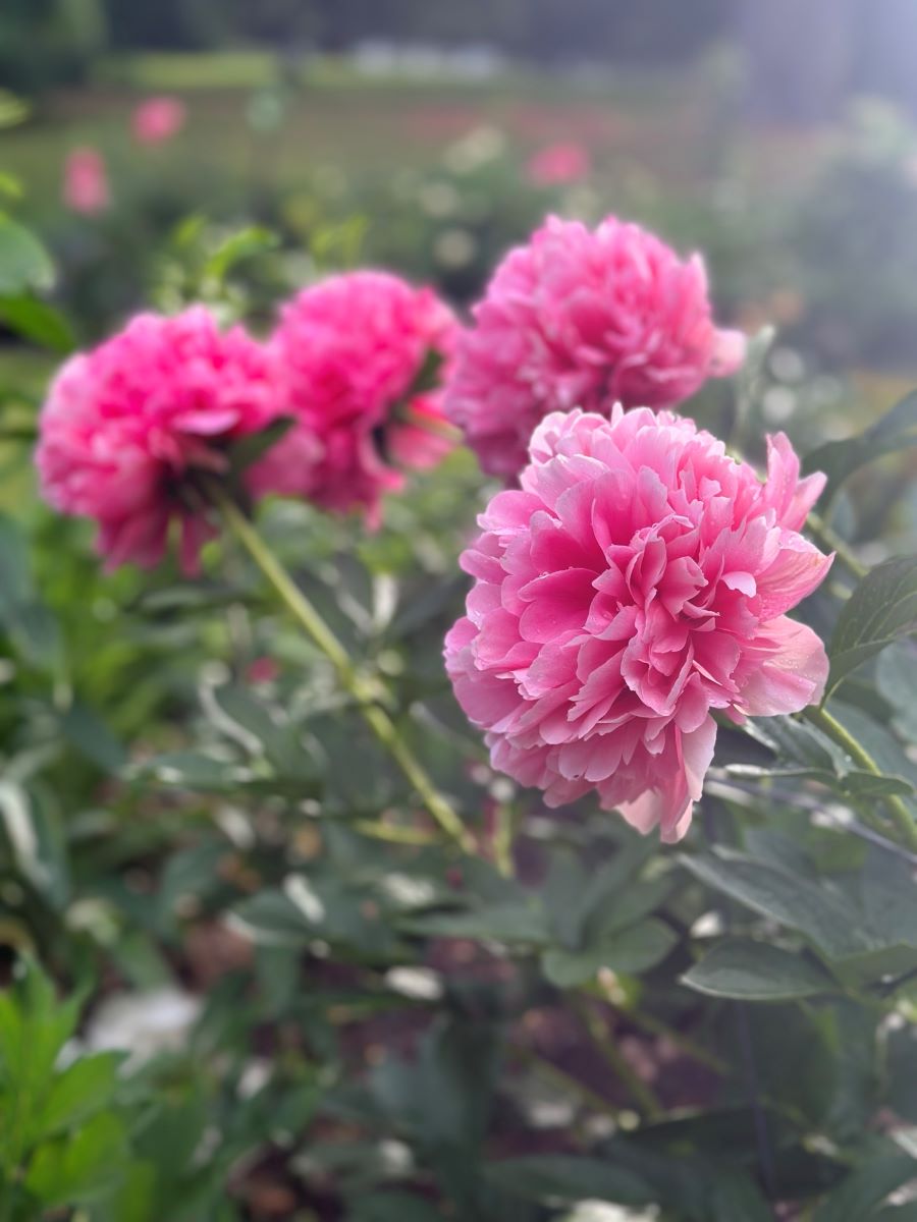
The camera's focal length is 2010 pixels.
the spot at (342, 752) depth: 0.921 meters
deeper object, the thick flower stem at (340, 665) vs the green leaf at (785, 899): the thick flower stem
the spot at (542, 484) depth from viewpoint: 0.592 meters
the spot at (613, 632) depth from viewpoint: 0.579 meters
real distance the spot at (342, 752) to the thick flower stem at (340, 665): 0.041 meters
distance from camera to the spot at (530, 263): 0.754 meters
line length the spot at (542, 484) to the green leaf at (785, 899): 0.187 meters
